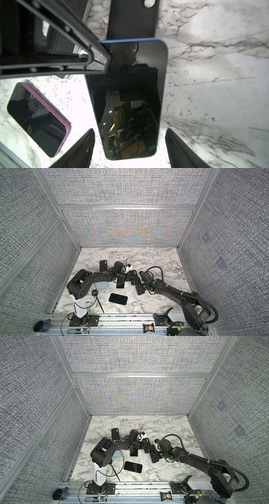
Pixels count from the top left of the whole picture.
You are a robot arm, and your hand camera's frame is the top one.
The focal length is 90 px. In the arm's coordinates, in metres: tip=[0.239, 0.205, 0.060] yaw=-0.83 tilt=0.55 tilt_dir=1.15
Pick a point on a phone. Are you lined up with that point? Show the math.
Phone: pixel (128, 94)
Spot straight below the gripper: (131, 129)
Gap right in the image ≈ -0.001 m
Gap up in the image ≈ 0.037 m
Image right, in the arm's axes = (cos(yaw), sin(yaw)) = (cos(-0.83), sin(-0.83)) = (0.675, -0.738)
Image up, in the arm's axes = (-sin(yaw), cos(yaw)) = (0.738, 0.675)
Move = gap right · image right + gap up · image up = -0.001 · (0.675, -0.738) + 0.037 · (0.738, 0.675) = (0.027, 0.026) m
New position = tip + move = (0.239, 0.205) + (0.027, 0.026) = (0.266, 0.231) m
Length of the move = √(0.027² + 0.026²) = 0.037 m
Lined up (within 0.02 m)? 0.037 ≥ 0.02, so no
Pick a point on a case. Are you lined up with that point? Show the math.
Case: pixel (132, 18)
Spot straight below the gripper: (131, 129)
Gap right in the image ≈ -0.007 m
Gap up in the image ≈ 0.142 m
Image right, in the arm's axes = (cos(yaw), sin(yaw)) = (cos(-0.83), sin(-0.83)) = (0.675, -0.738)
Image up, in the arm's axes = (-sin(yaw), cos(yaw)) = (0.738, 0.675)
Move = gap right · image right + gap up · image up = -0.007 · (0.675, -0.738) + 0.142 · (0.738, 0.675) = (0.100, 0.101) m
New position = tip + move = (0.239, 0.205) + (0.100, 0.101) = (0.339, 0.306) m
Length of the move = √(0.100² + 0.101²) = 0.142 m
Lined up (within 0.02 m)? 0.142 ≥ 0.02, so no
